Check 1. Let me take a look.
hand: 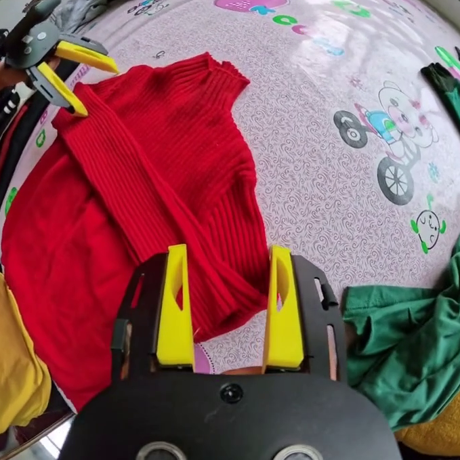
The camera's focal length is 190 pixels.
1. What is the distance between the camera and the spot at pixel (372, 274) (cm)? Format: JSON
{"estimate_cm": 15.4}
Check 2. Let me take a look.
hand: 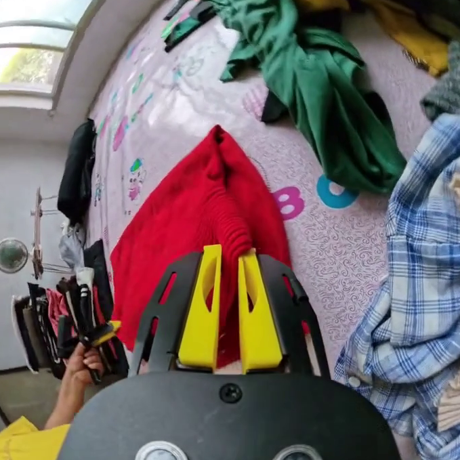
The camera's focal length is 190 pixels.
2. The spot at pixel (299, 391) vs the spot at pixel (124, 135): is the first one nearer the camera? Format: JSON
{"estimate": true}
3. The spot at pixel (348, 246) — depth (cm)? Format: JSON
{"estimate_cm": 17.3}
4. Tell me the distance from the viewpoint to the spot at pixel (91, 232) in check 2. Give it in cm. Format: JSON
{"estimate_cm": 72.9}
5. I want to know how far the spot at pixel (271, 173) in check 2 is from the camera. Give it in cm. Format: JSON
{"estimate_cm": 23.2}
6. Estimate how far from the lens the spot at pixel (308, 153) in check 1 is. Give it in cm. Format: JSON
{"estimate_cm": 17.3}
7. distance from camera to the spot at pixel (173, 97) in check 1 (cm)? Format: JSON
{"estimate_cm": 18.4}
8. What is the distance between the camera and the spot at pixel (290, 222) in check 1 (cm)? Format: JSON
{"estimate_cm": 17.3}
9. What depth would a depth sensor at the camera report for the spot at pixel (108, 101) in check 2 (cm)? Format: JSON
{"estimate_cm": 85.8}
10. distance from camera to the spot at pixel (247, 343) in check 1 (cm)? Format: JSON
{"estimate_cm": 17.4}
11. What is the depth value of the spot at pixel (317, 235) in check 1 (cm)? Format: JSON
{"estimate_cm": 16.8}
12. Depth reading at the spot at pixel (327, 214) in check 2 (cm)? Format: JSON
{"estimate_cm": 18.9}
